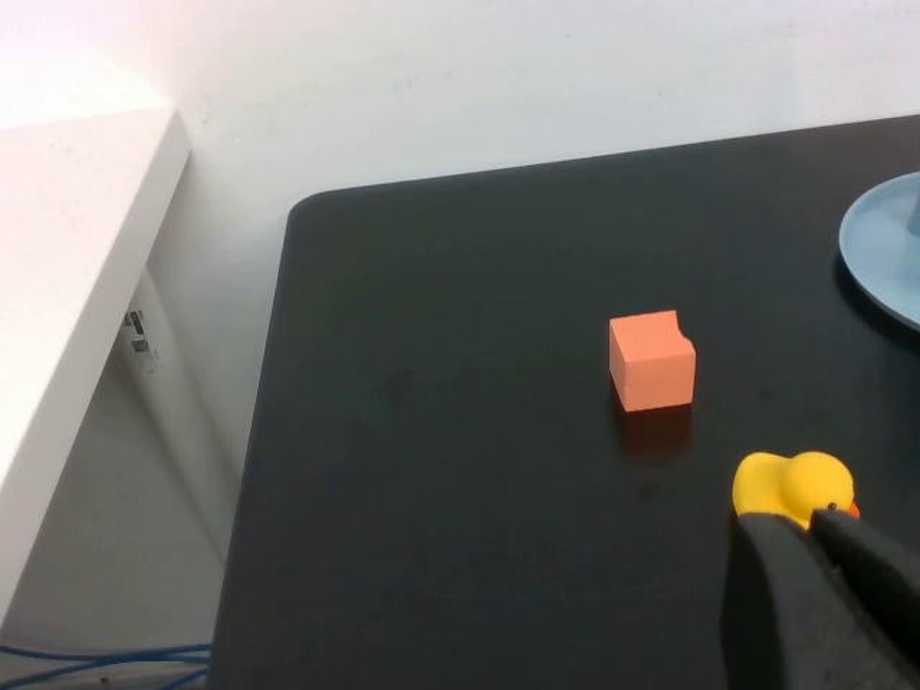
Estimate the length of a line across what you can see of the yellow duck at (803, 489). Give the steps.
Real size ~ 5.3 cm
Edges: (733, 492), (852, 488)
Size in the image = sqrt((852 - 733)**2 + (492 - 488)**2) = 119 px
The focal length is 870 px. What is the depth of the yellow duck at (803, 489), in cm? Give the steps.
Depth = focal length * real size / size in the image = 870 * 5.3 / 119 = 38.7 cm
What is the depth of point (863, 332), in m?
0.528
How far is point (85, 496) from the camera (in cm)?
94.1
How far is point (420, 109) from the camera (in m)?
0.713
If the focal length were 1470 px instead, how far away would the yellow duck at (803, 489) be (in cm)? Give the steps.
Depth = focal length * real size / size in the image = 1470 * 5.3 / 119 = 65.5 cm
